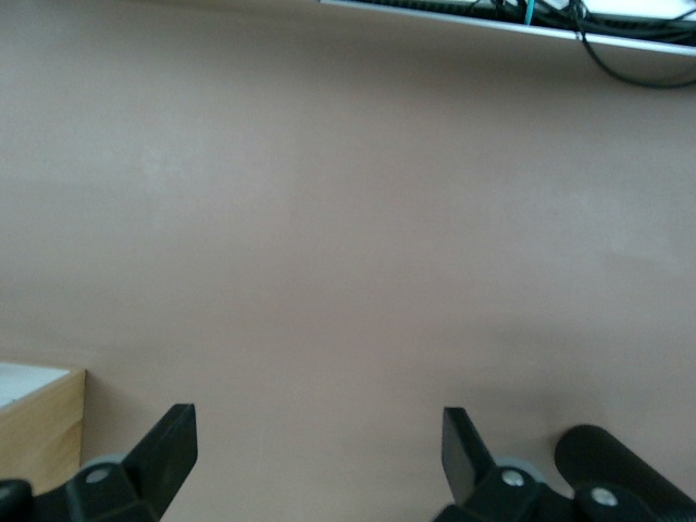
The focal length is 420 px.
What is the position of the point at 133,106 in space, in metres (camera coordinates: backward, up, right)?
(-0.575, 0.216, -0.300)

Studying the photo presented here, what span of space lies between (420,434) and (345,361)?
0.519 ft

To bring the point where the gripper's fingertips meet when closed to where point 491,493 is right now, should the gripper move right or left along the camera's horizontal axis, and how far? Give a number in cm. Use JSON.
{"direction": "right", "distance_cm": 4.4}

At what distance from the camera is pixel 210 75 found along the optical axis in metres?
0.572

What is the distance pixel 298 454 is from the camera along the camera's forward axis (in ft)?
2.050

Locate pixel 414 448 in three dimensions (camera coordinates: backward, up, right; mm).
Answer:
(-625, -277, 96)

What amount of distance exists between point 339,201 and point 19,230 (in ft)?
1.496

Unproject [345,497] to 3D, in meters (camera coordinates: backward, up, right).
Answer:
(-0.632, -0.355, -0.008)

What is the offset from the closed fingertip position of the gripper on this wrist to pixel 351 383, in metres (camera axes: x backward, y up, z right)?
(-0.451, -0.117, 0.012)

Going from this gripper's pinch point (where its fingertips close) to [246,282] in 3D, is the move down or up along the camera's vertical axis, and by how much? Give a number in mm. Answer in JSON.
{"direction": "up", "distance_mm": 32}

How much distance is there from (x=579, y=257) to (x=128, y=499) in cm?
63.1

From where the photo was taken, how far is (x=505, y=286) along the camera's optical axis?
1.978 feet

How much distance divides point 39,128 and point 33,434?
1.331 feet

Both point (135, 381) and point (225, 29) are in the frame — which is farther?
point (135, 381)

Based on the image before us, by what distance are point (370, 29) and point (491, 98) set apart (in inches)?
7.47

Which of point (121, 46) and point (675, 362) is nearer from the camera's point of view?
point (121, 46)

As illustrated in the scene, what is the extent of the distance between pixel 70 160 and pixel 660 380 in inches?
35.77

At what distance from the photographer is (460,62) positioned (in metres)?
0.573

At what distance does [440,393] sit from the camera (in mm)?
617

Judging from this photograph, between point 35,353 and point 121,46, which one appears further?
point 35,353

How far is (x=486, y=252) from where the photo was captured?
59.8cm

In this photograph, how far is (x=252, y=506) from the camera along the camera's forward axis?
24.89 inches

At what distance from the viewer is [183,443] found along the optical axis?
0.140 meters

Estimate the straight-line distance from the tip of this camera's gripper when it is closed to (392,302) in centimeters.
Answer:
44.6

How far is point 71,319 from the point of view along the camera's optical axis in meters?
0.603
